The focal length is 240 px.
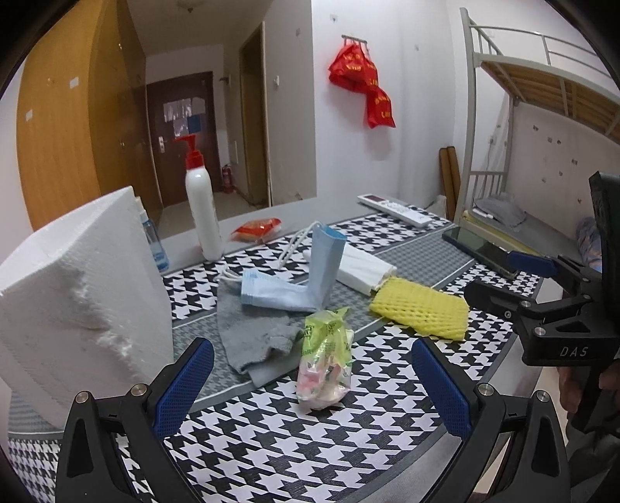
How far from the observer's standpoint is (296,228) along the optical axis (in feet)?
1.464

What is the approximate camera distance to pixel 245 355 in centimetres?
20.0

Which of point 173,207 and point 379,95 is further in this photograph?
point 173,207

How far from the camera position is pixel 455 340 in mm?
213

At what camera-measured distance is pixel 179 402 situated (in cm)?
7.0

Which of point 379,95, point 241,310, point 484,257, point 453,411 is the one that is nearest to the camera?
point 453,411

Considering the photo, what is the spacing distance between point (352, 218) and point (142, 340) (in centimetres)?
43.1

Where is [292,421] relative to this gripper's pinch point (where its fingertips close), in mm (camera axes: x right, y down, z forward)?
(-15, 85, 30)

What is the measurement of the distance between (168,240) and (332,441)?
1.552 feet

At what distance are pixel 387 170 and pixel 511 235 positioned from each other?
1015 millimetres

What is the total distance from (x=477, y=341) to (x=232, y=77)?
11.426 feet

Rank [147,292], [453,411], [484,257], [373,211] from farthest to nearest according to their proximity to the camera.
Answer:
1. [373,211]
2. [484,257]
3. [147,292]
4. [453,411]

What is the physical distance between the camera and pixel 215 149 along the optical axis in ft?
10.421

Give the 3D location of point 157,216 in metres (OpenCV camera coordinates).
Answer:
(-1.985, -0.670, 2.543)

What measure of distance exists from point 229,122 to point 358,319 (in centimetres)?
357.0

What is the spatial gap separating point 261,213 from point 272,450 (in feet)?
1.549

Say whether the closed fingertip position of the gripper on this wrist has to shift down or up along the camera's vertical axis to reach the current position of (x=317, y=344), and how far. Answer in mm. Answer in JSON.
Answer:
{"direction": "down", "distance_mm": 24}

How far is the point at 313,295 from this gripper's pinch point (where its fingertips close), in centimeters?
13.1

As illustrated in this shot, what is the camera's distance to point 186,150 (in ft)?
9.651

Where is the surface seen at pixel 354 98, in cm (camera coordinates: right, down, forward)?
(27.1, -108.5, 121.0)

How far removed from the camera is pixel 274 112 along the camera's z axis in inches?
62.57

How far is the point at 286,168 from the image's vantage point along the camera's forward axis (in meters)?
1.728

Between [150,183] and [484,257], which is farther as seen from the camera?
[150,183]

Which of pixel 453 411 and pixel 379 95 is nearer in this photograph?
pixel 453 411

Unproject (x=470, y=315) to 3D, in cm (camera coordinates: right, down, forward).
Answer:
(19.4, 5.6, 24.1)

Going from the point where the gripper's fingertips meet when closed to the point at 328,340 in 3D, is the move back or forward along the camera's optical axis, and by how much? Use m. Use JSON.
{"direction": "forward", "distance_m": 0.055}

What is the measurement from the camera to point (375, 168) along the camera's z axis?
1.570 metres
